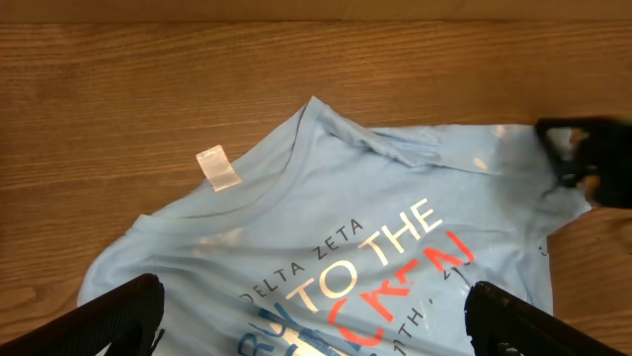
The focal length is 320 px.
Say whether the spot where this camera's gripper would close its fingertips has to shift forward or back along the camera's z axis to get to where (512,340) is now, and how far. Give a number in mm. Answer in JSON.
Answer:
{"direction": "back", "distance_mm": 20}

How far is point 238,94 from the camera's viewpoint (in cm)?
34.1

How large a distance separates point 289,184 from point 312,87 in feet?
0.38

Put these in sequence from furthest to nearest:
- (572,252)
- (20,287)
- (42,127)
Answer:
(572,252)
(42,127)
(20,287)

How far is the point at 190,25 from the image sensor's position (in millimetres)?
348

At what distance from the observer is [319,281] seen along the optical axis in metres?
0.32

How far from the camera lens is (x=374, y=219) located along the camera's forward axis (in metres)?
0.34

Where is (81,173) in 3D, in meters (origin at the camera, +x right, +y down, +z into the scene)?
(-0.221, -0.005, 0.299)

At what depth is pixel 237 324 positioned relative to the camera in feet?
0.97

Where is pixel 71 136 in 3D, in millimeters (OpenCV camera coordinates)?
(-234, -40, 304)

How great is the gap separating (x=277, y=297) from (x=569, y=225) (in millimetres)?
351

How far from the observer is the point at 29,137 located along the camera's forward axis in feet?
0.97

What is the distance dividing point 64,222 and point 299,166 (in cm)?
22.2

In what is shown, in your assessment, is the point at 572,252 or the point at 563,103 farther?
the point at 563,103

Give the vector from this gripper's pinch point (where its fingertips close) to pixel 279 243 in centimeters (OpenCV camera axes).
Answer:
(-3.5, 3.0, 21.9)

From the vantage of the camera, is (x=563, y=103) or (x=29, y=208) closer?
(x=29, y=208)

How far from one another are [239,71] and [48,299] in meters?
0.27

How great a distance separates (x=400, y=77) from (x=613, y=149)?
0.21 meters

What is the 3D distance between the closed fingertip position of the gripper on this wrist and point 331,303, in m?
0.23

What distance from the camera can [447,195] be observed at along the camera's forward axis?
35.5cm

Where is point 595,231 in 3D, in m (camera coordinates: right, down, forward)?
(0.338, 0.064, 0.384)

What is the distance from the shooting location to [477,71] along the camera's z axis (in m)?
0.40

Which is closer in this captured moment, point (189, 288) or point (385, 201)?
point (189, 288)

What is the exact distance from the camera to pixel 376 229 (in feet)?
1.10

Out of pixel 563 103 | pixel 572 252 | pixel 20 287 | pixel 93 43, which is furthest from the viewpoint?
pixel 563 103

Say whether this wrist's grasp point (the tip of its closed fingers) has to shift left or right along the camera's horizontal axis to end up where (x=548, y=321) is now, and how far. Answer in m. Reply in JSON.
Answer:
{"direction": "right", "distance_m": 0.050}

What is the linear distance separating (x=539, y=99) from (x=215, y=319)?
0.46m
